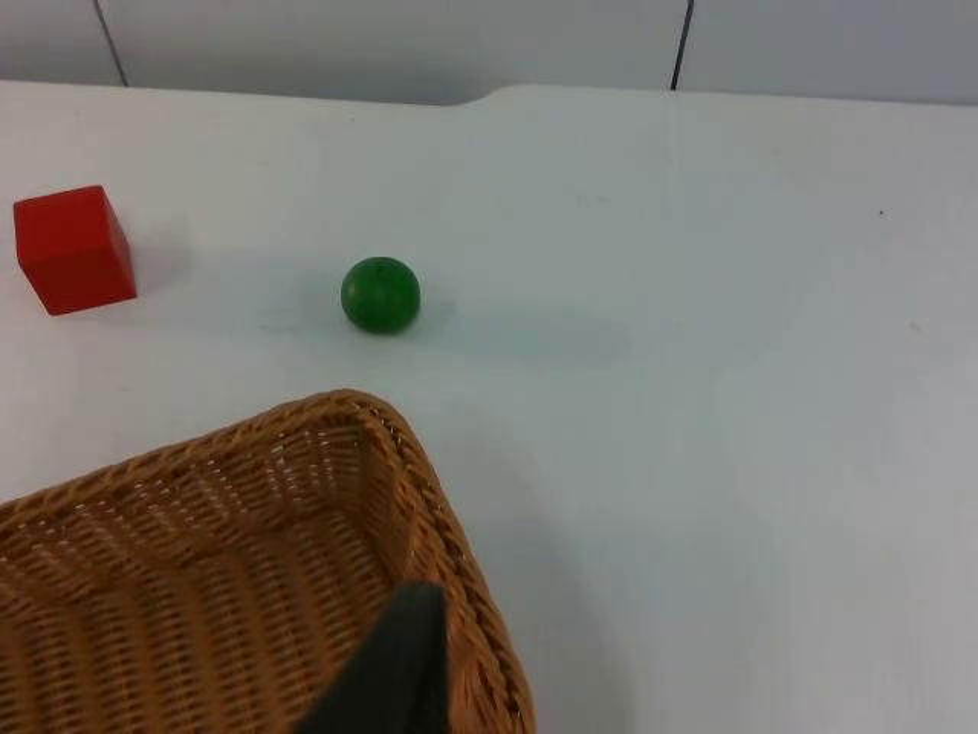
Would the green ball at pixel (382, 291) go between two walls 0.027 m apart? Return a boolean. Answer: False
